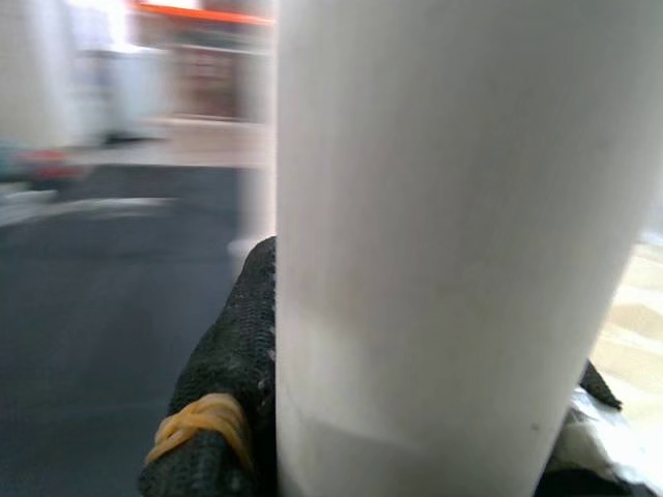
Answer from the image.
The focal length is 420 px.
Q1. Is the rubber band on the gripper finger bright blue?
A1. No, it is a tan or yellowish-orange colour.

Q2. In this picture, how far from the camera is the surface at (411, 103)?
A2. 6.4 cm.

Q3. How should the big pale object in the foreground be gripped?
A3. Close the fingers evenly around its sides with a gentle, steady grip so it does not slip.

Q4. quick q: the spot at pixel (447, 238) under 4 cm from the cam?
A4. No.

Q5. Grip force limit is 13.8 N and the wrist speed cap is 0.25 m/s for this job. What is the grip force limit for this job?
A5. 13.8 N

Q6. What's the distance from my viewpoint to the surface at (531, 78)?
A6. 6.6 cm.

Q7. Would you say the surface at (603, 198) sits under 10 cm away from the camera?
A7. Yes.

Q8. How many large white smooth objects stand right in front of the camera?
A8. Just one

